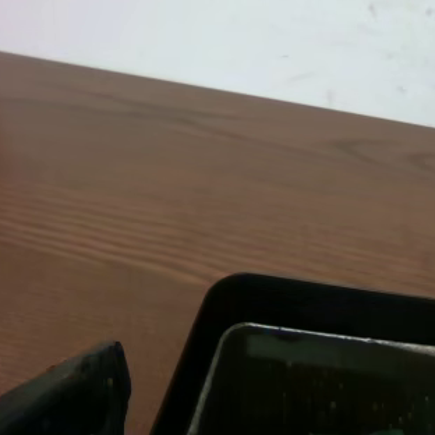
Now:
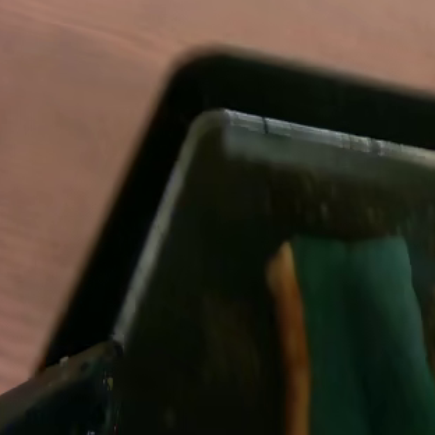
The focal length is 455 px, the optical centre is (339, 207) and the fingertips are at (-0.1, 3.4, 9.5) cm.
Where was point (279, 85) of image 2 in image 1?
[291, 300]
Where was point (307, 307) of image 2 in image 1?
out of view
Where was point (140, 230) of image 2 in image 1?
out of view
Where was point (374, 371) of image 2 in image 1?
out of view
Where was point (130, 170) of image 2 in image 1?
[172, 385]
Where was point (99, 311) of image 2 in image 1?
out of view
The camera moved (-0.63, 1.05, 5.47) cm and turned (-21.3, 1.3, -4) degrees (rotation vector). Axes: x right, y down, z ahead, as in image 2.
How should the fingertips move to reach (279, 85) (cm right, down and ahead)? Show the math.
Match in image 1: (291, 300)
Lens distortion: small
Corrected for the turn = (291, 300) rotated by (21.3, -1.3, 4) degrees = (280, 125)
Shift in y = 125 - 85 = 40 px
Pixels from centre = 125 - 207 = -82 px
Depth = (focal length · move down - pixels from centre · move ahead) / shift = (455 · 1.05 - (-82) · 5.47) / 40 = (477.75 - (-448.54)) / 40 = 926.29 / 40 = 23.2 cm
Right of the camera = (x - centre x) · depth / focal length = (279 - 339) · 23.2 / 455 = -3.1 cm
Down from the camera = (y - centre y) · depth / focal length = (85 - 207) · 23.2 / 455 = -6.2 cm
From the fingertips = (right, down, depth) - fingertips = (-3.1, -6.2, 23.2) - (-0.1, 3.4, 9.5) = (-3.0, -9.6, 13.7) cm
If I closed now, would that point be between the fingertips? no
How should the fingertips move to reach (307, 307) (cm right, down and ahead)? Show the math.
Match in image 1: out of view, so can't triangulate
Depth by eye ≈ 18.2 cm
Right of the camera = (x - centre x) · depth / focal length = (307 - 339) · 18.2 / 455 = -1.3 cm
Down from the camera = (y - centre y) · depth / focal length = (307 - 207) · 18.2 / 455 = 4.0 cm
From the fingertips = (right, down, depth) - fingertips = (-1.3, 4.0, 18.2) - (-0.1, 3.4, 9.5) = (-1.2, 0.6, 8.7) cm
If I closed now, would that point be between the fingertips? no
